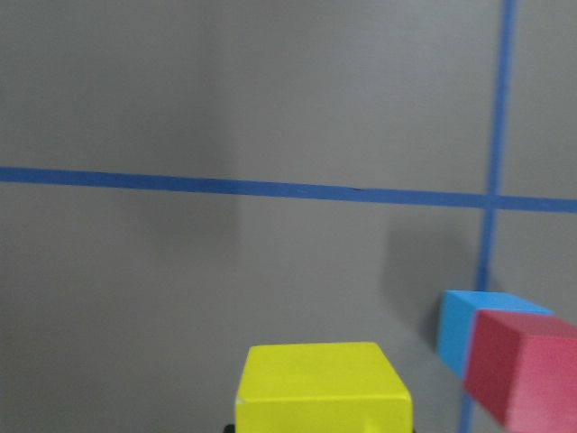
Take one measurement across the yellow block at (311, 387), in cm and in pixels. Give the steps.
Actual size ≈ 5.1 cm
Opposite edges: (239, 387), (406, 387)
Size in pixels = 406 - 239 = 167 px
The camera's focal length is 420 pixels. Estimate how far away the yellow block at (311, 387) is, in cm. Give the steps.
Distance = focal length × actual size / size in pixels = 420 × 5.1 / 167 = 12.8 cm
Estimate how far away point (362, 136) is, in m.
0.295
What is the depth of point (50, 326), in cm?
28.8
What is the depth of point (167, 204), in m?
0.288
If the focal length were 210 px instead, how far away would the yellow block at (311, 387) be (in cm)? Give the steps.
Distance = focal length × actual size / size in pixels = 210 × 5.1 / 167 = 6.4 cm
